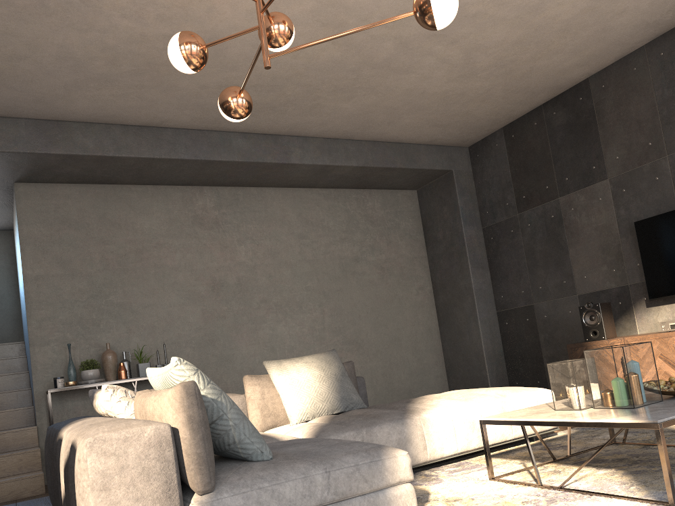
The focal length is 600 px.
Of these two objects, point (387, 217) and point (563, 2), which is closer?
point (563, 2)

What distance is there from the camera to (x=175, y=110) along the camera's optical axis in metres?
5.32

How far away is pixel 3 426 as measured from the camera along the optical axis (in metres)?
5.26

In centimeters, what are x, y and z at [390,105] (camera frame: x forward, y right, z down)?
(589, 51, -141)

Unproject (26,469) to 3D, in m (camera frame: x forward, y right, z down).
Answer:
(4.79, -2.57, 1.79)

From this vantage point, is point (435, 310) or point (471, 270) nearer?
point (471, 270)

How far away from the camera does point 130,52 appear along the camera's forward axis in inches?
171

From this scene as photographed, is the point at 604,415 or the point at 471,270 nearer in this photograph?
the point at 604,415

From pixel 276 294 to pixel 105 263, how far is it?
1787 millimetres

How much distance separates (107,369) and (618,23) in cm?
527

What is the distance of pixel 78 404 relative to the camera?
537 centimetres

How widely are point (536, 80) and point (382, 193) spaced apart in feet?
7.77

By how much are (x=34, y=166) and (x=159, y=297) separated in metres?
1.62

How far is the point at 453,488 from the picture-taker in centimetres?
273

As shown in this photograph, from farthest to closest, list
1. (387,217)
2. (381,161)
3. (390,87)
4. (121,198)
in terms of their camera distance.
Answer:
(387,217), (381,161), (121,198), (390,87)

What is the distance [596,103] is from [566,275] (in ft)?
5.56

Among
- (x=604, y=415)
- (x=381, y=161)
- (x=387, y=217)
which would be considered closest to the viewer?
(x=604, y=415)

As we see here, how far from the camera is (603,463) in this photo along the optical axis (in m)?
2.80

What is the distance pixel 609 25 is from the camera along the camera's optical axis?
500 centimetres

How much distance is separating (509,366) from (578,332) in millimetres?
1076

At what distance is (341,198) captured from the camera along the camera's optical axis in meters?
7.26

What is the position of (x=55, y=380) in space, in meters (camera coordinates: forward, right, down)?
(5.13, -2.46, 1.11)

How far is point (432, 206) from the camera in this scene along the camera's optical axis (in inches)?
298
